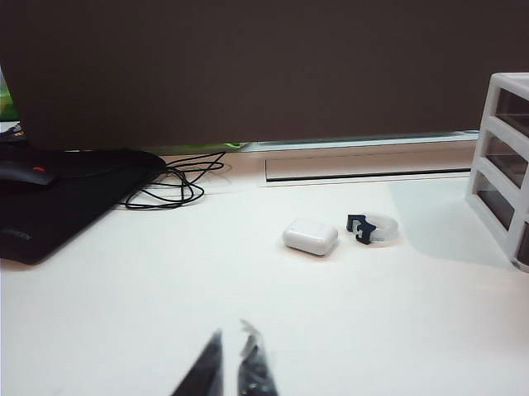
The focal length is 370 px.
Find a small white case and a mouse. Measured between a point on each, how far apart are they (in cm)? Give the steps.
Small white case: pixel (312, 237), depth: about 39.5 cm
Mouse: pixel (17, 172), depth: about 52.6 cm
Gap in the image plane: about 40.5 cm
Depth gap = 52.6 - 39.5 = 13.1 cm
Straight-line distance = sqrt(gap in the image plane^2 + depth gap^2) = sqrt(40.5^2 + 13.1^2) = 42.6 cm
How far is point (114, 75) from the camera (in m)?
0.631
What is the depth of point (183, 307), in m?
0.334
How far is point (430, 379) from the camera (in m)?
0.263
